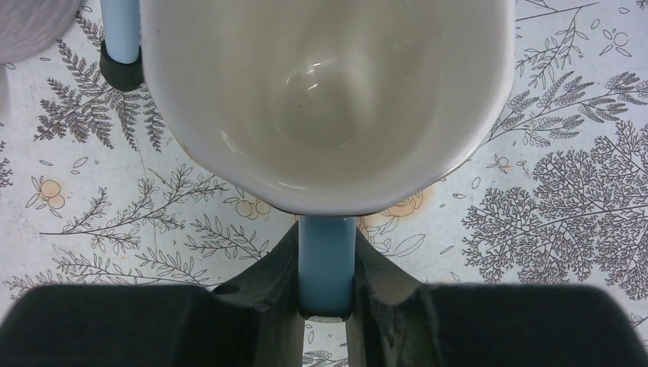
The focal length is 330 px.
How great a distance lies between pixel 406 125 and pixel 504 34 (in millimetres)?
34

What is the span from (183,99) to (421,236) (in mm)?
152

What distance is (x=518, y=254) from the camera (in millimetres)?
194

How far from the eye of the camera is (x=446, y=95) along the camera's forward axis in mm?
91

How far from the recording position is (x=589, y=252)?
0.645 ft

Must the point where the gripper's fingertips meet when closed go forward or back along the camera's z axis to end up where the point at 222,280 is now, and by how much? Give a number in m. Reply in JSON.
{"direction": "forward", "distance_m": 0.037}

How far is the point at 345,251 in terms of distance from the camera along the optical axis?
9.5 centimetres

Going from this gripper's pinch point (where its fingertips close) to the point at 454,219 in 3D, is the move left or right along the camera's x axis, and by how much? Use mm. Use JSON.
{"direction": "right", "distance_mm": 74}

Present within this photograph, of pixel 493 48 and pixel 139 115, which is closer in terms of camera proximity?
pixel 493 48

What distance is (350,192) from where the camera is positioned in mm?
82

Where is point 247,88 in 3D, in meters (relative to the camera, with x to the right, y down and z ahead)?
(-0.024, -0.030, 0.100)

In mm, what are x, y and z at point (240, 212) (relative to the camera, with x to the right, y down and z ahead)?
(-48, 14, 184)

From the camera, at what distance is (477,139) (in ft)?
0.267

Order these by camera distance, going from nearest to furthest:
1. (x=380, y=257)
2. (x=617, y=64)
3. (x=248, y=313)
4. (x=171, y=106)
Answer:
(x=248, y=313), (x=171, y=106), (x=380, y=257), (x=617, y=64)

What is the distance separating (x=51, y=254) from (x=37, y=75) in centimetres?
9.7

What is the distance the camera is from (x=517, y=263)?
19.5 cm

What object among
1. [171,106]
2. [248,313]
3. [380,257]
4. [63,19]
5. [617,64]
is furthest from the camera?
[617,64]

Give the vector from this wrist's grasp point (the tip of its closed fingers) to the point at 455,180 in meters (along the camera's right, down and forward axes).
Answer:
(0.074, -0.022, 0.040)

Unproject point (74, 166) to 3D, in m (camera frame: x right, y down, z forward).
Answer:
(-0.137, -0.011, 0.178)

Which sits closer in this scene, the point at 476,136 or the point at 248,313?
the point at 248,313

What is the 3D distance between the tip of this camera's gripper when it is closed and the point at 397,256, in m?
0.062

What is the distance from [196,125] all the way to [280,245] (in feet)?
0.164

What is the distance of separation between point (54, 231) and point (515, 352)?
224mm

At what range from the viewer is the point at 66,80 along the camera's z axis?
6.86 inches

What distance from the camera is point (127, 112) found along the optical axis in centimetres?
17.7

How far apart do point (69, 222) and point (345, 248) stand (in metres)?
0.169

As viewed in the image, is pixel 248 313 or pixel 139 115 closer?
pixel 248 313
